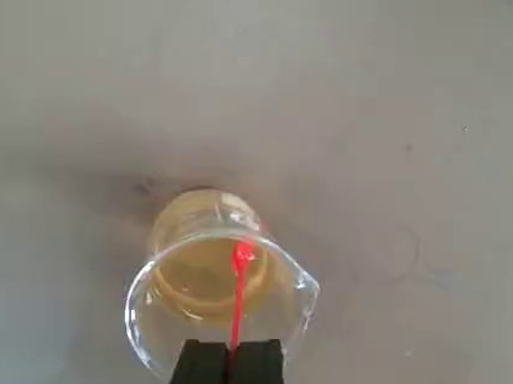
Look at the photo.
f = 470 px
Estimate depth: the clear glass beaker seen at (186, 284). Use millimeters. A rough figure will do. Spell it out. two hundred seventy-four millimetres
